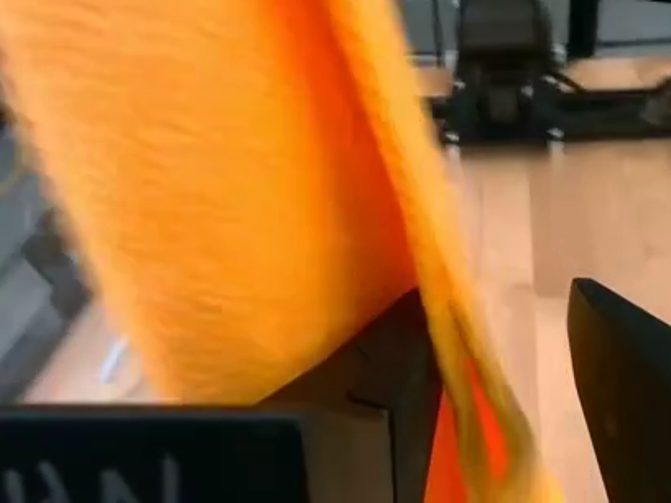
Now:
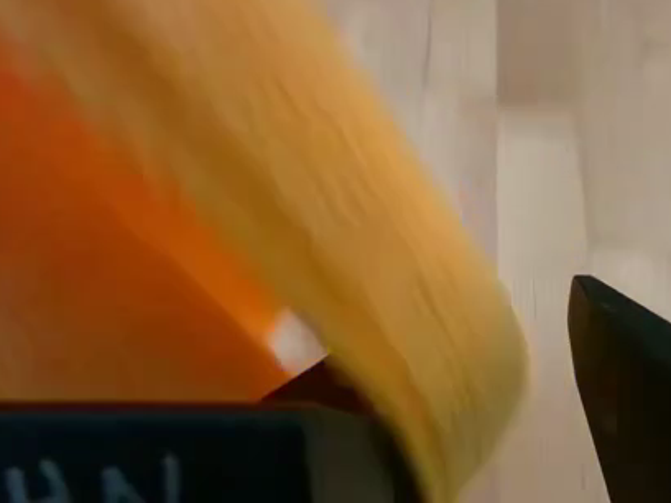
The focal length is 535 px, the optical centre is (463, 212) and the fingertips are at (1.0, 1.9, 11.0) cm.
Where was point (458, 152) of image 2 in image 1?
[504, 332]
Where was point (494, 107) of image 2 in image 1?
[531, 295]
